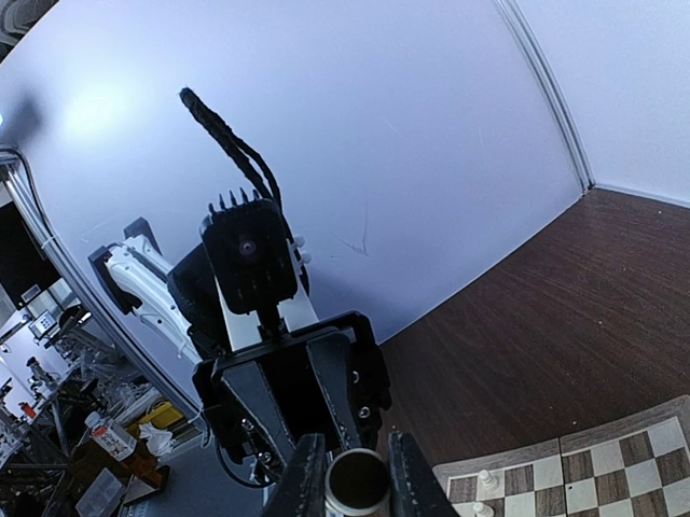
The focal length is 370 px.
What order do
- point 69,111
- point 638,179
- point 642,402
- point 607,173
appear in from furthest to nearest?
point 607,173, point 638,179, point 69,111, point 642,402

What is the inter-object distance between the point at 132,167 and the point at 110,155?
0.167 feet

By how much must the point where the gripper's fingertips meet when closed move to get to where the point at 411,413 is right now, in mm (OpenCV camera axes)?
(84, 166, 384)

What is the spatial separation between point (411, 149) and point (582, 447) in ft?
1.787

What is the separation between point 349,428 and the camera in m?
0.129

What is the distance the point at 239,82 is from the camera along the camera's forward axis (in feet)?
1.830

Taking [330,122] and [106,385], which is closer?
[330,122]

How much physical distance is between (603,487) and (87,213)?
0.833m

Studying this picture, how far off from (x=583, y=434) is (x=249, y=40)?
0.726 metres

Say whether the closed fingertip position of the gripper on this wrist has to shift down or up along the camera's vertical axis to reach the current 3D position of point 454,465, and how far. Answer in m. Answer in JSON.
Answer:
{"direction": "down", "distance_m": 0.172}

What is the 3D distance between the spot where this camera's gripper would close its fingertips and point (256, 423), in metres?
0.061

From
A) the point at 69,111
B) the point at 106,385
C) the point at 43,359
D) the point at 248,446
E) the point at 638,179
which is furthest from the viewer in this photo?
the point at 43,359

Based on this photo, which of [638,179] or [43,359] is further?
[43,359]

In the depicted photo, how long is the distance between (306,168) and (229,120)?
0.161 m

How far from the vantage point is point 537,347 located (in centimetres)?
43.9

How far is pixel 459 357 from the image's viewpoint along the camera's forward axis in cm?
51.4

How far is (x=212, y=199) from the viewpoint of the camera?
596mm

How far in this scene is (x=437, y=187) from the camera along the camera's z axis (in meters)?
0.671

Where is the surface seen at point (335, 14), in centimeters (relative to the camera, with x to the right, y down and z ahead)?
(-2.6, -42.8, 55.3)

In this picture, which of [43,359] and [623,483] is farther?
[43,359]

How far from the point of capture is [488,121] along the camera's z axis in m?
0.655

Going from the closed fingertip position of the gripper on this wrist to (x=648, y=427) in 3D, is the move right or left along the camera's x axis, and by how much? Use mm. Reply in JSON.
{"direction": "right", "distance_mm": 275}

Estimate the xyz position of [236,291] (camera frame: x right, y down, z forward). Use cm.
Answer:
(-5.3, 1.7, 16.4)

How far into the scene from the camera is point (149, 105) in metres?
0.534

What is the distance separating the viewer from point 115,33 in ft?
1.575

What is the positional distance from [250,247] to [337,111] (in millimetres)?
509

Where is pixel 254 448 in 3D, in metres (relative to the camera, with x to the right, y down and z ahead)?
(-0.049, 0.099, 0.166)
